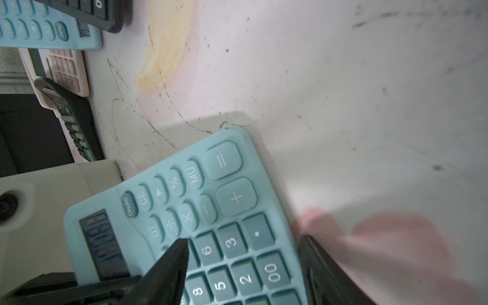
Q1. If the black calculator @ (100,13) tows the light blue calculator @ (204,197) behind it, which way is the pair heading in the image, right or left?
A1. Left

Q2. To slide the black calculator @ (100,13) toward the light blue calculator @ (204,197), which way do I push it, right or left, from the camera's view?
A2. Right

